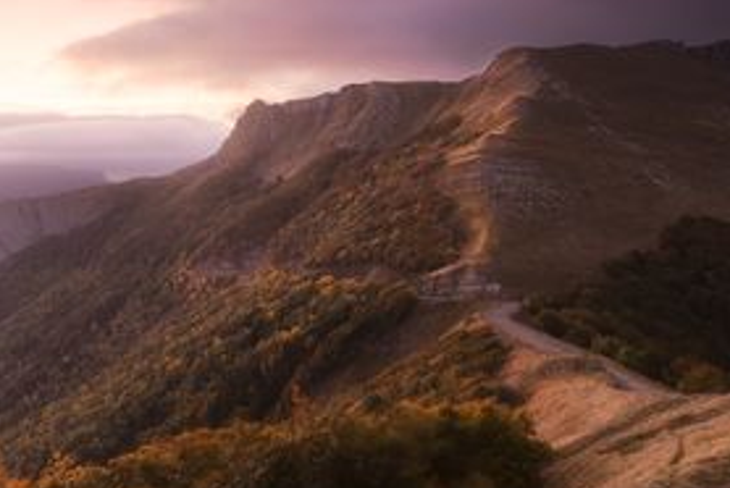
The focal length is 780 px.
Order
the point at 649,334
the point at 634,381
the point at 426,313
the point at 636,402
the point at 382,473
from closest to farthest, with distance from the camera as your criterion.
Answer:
the point at 382,473
the point at 636,402
the point at 634,381
the point at 649,334
the point at 426,313

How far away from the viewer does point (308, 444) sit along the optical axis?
1051 inches

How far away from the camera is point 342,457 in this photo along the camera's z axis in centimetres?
2622

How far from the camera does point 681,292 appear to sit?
7172cm

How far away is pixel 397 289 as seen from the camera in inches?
2923

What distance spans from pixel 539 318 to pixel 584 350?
8.00m

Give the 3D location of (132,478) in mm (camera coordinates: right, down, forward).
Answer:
(-8707, 9042, 29815)

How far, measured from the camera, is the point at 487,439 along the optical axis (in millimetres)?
29798

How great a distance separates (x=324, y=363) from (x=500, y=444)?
4116 cm

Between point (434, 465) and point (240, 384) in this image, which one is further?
point (240, 384)

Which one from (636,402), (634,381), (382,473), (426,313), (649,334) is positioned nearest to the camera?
(382,473)

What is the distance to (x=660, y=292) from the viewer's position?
229 ft

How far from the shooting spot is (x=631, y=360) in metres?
48.6

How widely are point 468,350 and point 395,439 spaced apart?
90.0ft

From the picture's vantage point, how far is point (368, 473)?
2593cm

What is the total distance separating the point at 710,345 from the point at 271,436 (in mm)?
44629

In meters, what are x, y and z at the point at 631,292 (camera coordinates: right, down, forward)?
(23.76, 4.56, 67.54)

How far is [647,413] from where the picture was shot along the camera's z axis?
34.1 metres

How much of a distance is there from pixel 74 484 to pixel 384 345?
3980 cm

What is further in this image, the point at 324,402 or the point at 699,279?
the point at 699,279

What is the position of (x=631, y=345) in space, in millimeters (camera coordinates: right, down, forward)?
(18247, 7074, 51687)

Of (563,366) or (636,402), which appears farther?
(563,366)

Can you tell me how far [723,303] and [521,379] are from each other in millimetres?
35351
